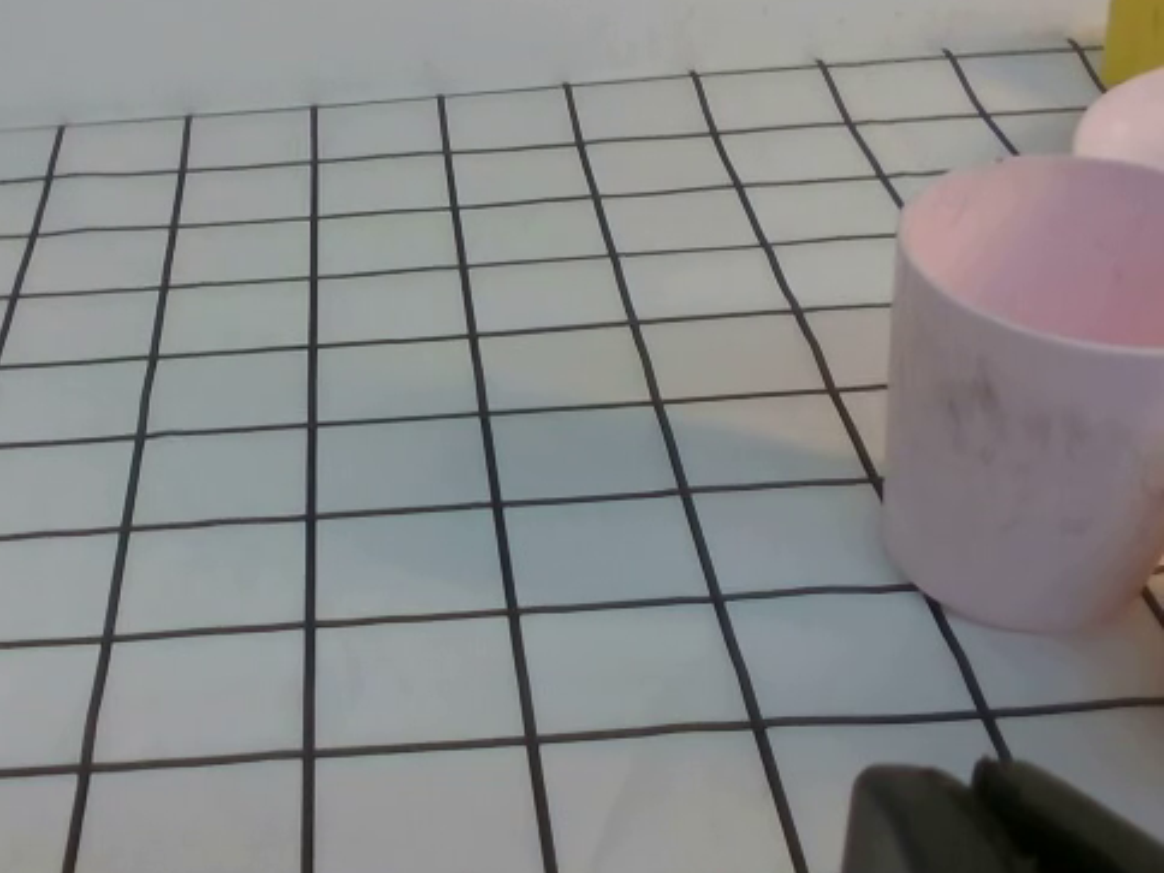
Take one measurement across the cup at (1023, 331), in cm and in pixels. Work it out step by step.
True size ≈ 10.9 cm
Endpoints: (1023, 157), (1023, 628)
Apparent size = 628 − 157 = 471 px
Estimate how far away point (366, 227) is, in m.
0.52
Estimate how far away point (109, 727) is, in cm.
34.6
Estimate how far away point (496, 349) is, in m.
0.46
